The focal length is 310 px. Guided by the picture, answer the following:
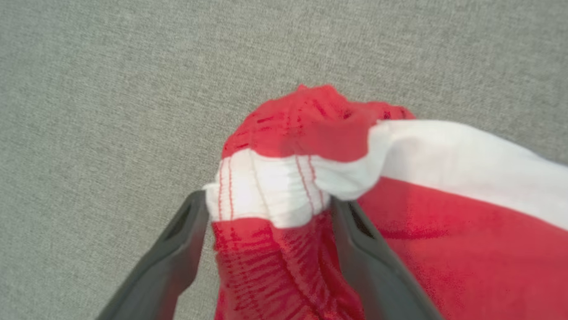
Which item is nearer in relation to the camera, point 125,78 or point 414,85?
point 414,85

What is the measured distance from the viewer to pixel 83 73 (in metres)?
0.170

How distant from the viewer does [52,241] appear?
0.167 m

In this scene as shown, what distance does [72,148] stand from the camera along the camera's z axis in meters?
0.167

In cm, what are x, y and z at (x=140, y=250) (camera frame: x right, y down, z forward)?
(-7.8, 4.9, 15.7)

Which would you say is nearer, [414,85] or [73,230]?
[414,85]

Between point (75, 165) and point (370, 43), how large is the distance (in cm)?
17.3

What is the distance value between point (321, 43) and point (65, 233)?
178 millimetres

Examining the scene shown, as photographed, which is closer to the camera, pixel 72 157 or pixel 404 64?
pixel 404 64

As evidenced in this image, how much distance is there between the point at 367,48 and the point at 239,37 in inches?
2.51

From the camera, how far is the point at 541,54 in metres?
0.140

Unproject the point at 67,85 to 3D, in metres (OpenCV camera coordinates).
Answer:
(-0.129, -0.045, 0.171)

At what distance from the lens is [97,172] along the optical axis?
16.3cm

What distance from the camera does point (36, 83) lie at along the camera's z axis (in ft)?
0.574

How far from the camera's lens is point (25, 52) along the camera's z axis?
0.586 ft

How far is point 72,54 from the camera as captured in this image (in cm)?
17.2

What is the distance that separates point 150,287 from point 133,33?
0.153 m

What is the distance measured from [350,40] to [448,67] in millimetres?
45

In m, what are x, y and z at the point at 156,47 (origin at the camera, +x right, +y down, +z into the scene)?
(-0.070, -0.062, 0.164)

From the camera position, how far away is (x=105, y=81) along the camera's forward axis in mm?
167

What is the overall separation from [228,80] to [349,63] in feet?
0.196
